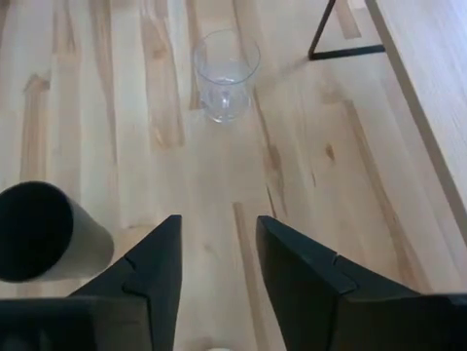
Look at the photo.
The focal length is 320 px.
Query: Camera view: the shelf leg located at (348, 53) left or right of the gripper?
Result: The shelf leg located at (348, 53)? right.
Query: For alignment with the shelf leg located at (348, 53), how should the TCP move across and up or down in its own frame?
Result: The gripper should go 197 mm right and 61 mm up.
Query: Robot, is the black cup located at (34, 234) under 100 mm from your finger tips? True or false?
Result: False
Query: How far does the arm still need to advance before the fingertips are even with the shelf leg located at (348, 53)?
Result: 369 mm more.
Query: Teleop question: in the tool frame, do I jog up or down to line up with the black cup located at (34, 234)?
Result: The gripper should go down.
